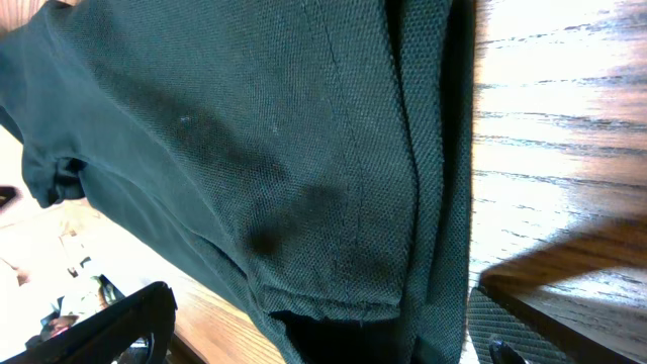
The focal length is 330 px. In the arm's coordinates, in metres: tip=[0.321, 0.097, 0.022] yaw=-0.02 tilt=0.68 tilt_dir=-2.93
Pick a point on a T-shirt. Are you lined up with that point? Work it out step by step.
T-shirt: at (250, 124)
Where the gripper would land, going straight down: (319, 301)
Gap right in the image ≈ -0.044 m
Gap up in the image ≈ 0.037 m
Image right, in the arm's axes = (cos(yaw), sin(yaw)) = (cos(-0.02), sin(-0.02)) = (1.000, -0.020)
Image up, in the arm's axes = (-sin(yaw), cos(yaw)) = (0.020, 1.000)
Move = gap right × image right + gap up × image up = -0.044 × (1.000, -0.020) + 0.037 × (0.020, 1.000) = (-0.043, 0.038) m
New position = tip + move = (0.321, 0.097) + (-0.043, 0.038) = (0.278, 0.135) m
Distance to move = √((-0.043)² + 0.038²) = 0.057 m
Lined up (within 0.02 m)? 0.057 ≥ 0.02, so no
